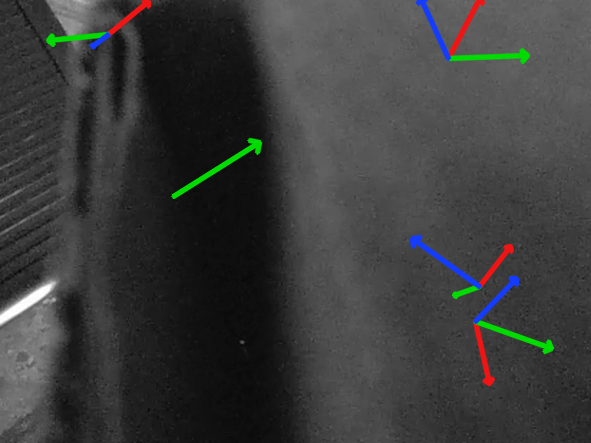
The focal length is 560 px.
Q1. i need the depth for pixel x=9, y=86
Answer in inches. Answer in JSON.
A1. {"value_in": 7.9}

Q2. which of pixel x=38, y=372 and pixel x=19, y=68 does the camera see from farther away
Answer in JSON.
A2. {"value": "pixel x=38, y=372"}

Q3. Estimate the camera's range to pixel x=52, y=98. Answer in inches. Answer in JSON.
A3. {"value_in": 8.3}

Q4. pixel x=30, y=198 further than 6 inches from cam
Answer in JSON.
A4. {"value": true}

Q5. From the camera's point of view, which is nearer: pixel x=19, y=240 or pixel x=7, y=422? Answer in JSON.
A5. {"value": "pixel x=19, y=240"}

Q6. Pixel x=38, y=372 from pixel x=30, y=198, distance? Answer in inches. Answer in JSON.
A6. {"value_in": 3.9}

